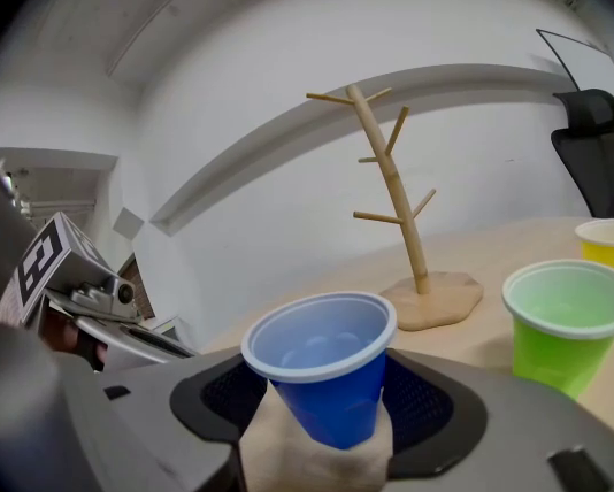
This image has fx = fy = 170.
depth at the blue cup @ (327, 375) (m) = 0.055
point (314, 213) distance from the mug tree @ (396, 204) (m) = 0.658
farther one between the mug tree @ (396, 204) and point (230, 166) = point (230, 166)
